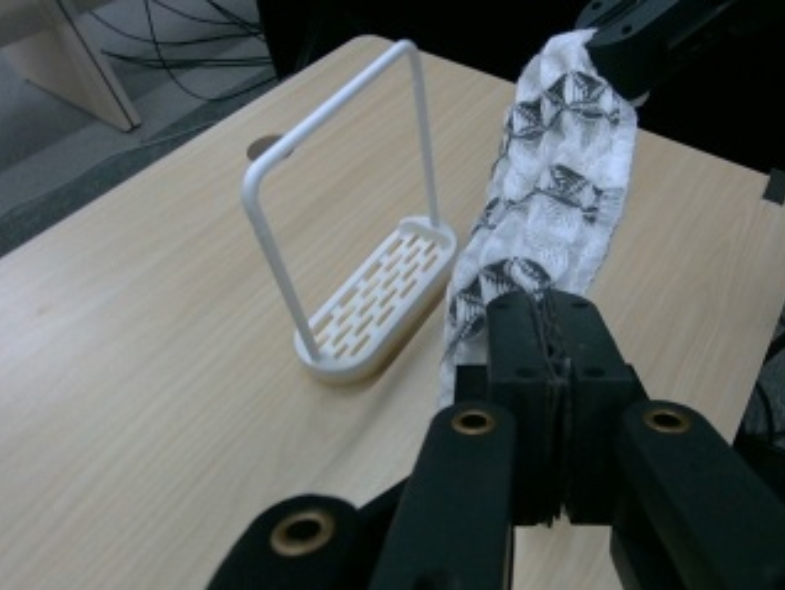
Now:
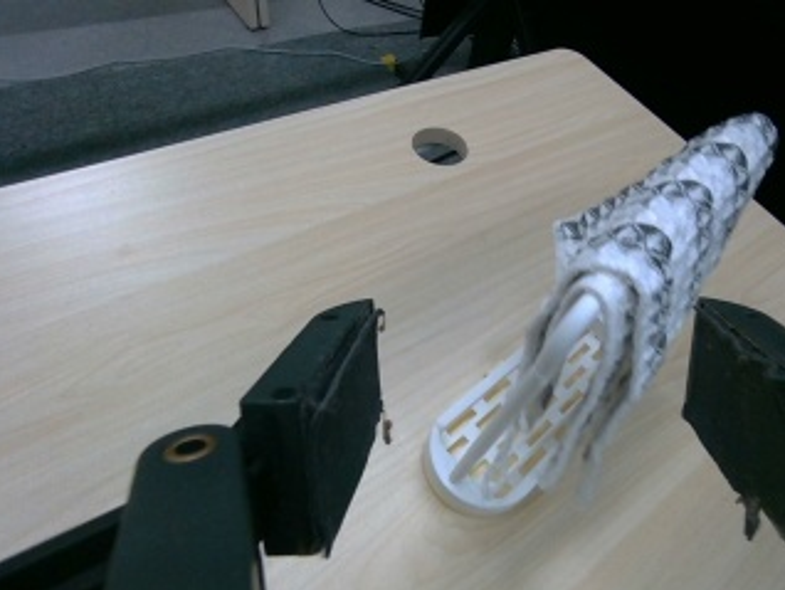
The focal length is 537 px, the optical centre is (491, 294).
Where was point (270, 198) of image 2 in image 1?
[144, 235]
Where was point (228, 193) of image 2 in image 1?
[109, 243]
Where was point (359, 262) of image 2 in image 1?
[227, 253]
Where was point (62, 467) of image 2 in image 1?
[44, 458]
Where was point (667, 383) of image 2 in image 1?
hidden
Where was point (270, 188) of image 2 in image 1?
[142, 228]
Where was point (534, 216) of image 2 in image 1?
[360, 171]
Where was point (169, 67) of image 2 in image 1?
[65, 194]
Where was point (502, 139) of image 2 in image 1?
[321, 125]
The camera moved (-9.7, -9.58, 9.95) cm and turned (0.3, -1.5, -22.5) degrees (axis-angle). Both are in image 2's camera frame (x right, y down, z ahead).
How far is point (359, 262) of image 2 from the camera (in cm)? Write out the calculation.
Match in image 1: (227, 253)
Lens distortion: small
Without the rotation = (227, 253) rotated by (-0.3, 1.5, 22.5) degrees = (279, 162)
Parallax in y = 162 - 262 = -100 px
Pixels from centre = 162 - 294 = -132 px
Depth = (focal length · move down - pixels from centre · move ahead) / parallax = (537 · (-9.58) - (-132) · 9.95) / (-100) = (-5144.46 - (-1313.4)) / (-100) = -3831.06 / (-100) = 38.3 cm
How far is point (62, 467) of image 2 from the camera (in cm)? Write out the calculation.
Match in image 1: (44, 458)
Lens distortion: small
Without the rotation = (44, 458) rotated by (-0.3, 1.5, 22.5) degrees = (38, 280)
Parallax in y = 280 - 467 = -187 px
Pixels from centre = 280 - 294 = -14 px
Depth = (focal length · move down - pixels from centre · move ahead) / parallax = (537 · (-9.58) - (-14) · 9.95) / (-187) = (-5144.46 - (-139.3)) / (-187) = -5005.16 / (-187) = 26.8 cm
